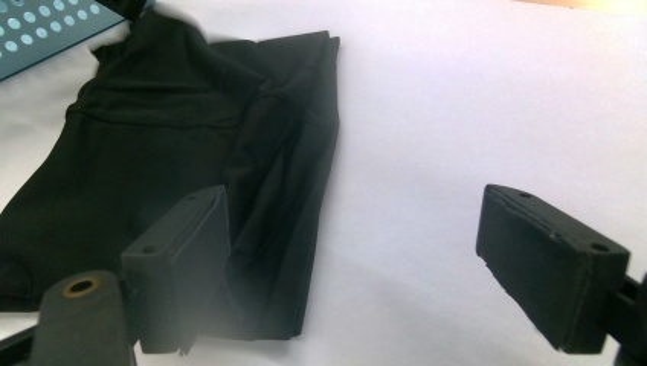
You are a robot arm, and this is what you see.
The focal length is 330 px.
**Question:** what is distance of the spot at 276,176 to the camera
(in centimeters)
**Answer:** Approximately 19.9 centimetres.

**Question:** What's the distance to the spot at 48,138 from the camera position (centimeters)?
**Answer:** Looks like 25.8 centimetres.

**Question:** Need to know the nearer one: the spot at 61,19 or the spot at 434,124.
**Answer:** The spot at 434,124 is closest.

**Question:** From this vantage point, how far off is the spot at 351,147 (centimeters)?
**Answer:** Maybe 21.0 centimetres.

